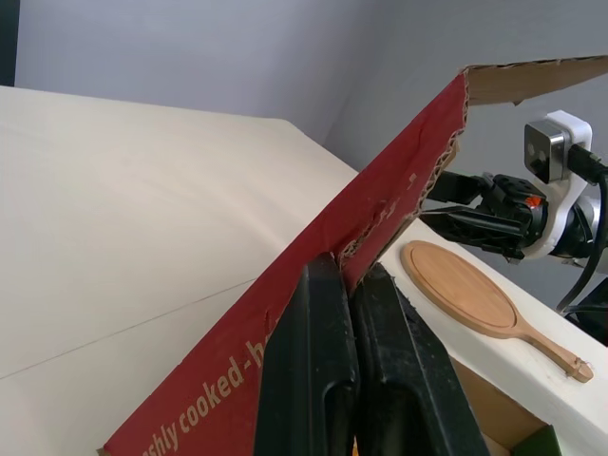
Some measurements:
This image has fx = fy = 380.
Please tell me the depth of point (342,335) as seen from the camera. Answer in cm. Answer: about 6.2 cm
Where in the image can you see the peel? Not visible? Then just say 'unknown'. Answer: (465,287)
